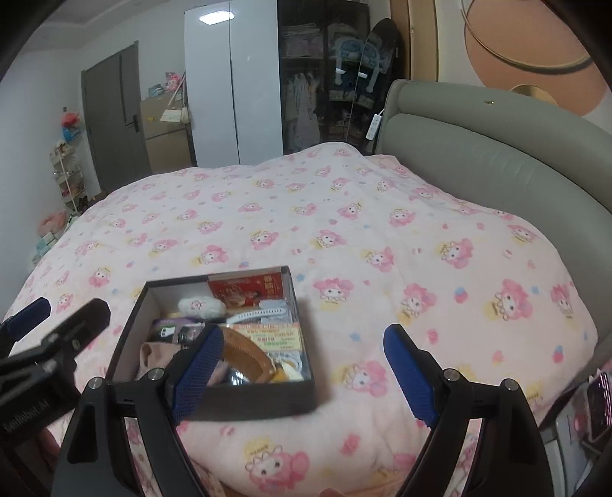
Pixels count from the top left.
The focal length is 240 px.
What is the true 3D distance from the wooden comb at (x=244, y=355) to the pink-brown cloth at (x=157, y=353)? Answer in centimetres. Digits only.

14.9

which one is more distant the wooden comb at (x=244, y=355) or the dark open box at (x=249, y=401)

wooden comb

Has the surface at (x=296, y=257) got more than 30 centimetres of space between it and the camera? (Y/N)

Y

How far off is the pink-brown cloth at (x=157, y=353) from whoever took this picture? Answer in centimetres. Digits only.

30.4

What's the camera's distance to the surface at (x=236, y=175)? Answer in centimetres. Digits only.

106.4

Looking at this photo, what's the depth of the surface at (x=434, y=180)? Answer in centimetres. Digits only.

84.1

